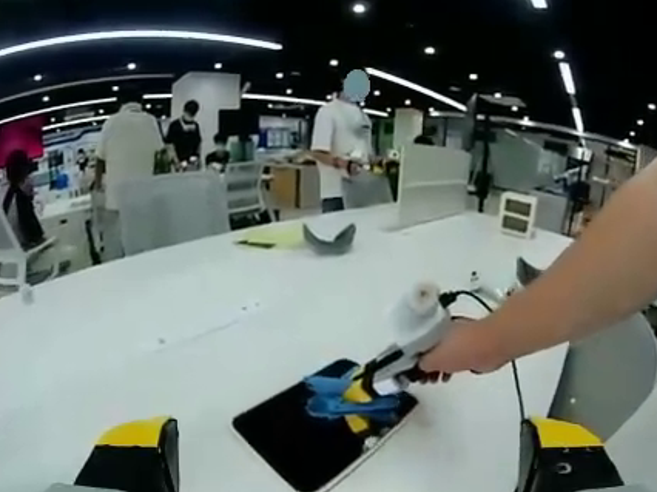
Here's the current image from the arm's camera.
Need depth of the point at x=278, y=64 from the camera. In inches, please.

Approximately 214.8 inches.

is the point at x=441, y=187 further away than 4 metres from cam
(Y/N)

N

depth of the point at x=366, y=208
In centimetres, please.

It's about 179.8 centimetres away.

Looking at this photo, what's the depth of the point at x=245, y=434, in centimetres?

Approximately 36.1 centimetres.

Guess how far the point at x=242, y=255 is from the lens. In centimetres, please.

I'd say 102.0 centimetres.

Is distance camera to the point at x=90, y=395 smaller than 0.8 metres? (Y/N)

Y

